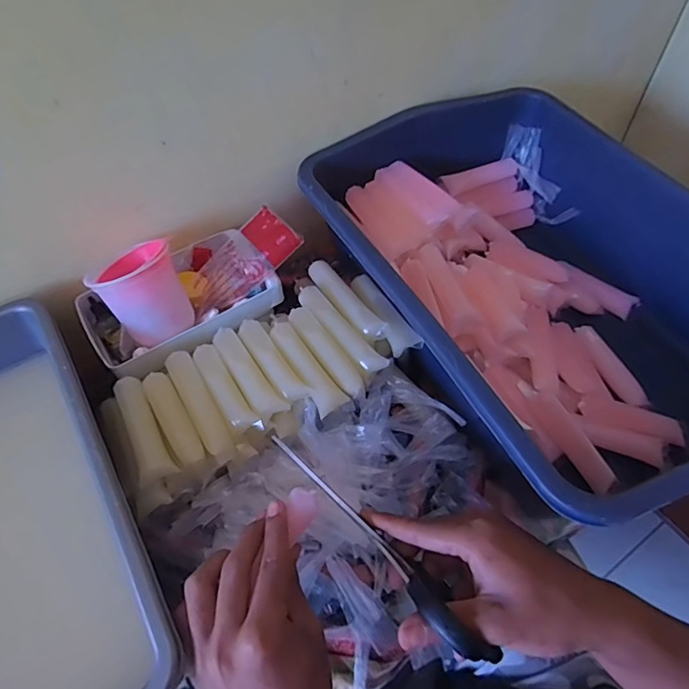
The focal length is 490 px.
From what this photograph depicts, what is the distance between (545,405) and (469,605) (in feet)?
0.77

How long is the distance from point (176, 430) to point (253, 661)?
0.21 metres

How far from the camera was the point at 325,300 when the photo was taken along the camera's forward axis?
523 millimetres

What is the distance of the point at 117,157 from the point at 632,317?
59.0 cm

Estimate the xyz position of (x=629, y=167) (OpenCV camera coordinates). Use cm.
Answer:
(30.7, -19.1, 52.5)

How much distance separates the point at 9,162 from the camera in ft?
1.36

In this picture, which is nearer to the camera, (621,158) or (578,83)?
(621,158)

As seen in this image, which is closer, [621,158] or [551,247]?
[621,158]

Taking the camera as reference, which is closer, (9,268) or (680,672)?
(680,672)

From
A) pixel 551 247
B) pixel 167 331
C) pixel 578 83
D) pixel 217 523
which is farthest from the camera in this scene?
pixel 578 83

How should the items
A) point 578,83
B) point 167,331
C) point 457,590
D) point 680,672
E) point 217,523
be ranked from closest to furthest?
point 680,672 → point 457,590 → point 217,523 → point 167,331 → point 578,83

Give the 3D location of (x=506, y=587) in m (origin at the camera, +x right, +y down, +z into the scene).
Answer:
(0.102, 0.153, 0.307)

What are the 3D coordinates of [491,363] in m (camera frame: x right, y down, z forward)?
(0.158, 0.020, 0.522)

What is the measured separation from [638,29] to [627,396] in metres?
0.72

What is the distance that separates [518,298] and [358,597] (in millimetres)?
349

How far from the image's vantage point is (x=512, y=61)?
91.6 cm

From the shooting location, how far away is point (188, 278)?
558 mm

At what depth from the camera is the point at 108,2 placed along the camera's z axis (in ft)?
1.26

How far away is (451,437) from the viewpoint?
486 millimetres

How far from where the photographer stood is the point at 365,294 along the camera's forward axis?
20.81 inches

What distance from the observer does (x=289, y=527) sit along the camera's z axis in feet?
1.17

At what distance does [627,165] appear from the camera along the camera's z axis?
1.732 ft

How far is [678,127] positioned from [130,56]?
0.94m
